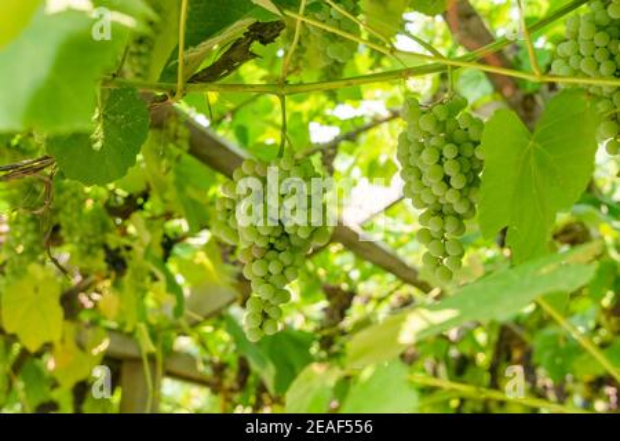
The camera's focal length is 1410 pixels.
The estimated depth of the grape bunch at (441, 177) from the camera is 1.30 metres.
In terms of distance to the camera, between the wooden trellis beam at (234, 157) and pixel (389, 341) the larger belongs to the wooden trellis beam at (234, 157).
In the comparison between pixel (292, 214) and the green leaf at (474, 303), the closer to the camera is the green leaf at (474, 303).
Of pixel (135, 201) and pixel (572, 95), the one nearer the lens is pixel (572, 95).
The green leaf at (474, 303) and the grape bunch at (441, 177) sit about 0.35 metres from each other.
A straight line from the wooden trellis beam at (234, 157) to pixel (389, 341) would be 1.20 metres long.
